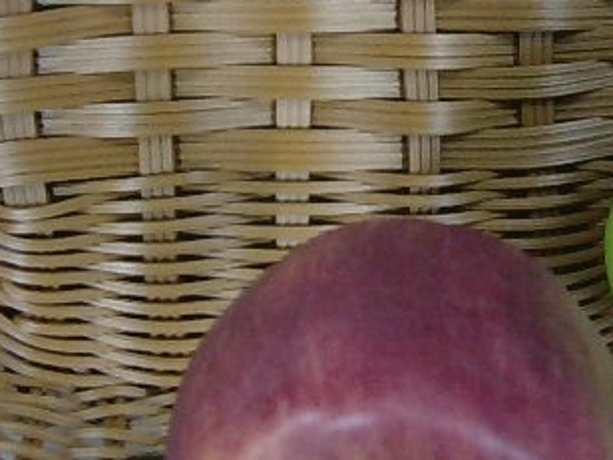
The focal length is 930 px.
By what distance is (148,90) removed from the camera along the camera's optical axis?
22.6 centimetres

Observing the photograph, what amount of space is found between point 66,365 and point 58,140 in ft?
0.199

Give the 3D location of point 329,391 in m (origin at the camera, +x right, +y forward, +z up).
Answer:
(0.003, 0.119, -0.020)

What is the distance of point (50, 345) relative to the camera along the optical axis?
0.245 meters

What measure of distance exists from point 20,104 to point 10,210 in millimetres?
27

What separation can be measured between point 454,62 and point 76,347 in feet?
0.403

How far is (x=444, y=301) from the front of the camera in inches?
5.12

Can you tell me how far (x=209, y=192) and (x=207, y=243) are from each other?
14 mm

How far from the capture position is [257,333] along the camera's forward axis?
13.3 centimetres

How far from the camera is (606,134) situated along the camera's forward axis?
24.3 centimetres

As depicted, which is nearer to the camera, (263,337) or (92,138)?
(263,337)

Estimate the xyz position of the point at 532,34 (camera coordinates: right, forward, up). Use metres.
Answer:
(0.058, 0.233, 0.050)

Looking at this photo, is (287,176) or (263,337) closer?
(263,337)

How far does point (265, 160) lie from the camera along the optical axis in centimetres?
23.4

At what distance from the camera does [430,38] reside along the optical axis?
0.228 metres

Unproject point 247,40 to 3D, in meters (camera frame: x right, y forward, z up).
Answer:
(-0.015, 0.226, 0.047)

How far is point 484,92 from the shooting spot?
0.236 m

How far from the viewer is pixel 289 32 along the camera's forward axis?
0.739 ft

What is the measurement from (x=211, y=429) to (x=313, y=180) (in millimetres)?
121

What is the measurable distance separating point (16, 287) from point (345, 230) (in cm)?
11.8

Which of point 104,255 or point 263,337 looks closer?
point 263,337
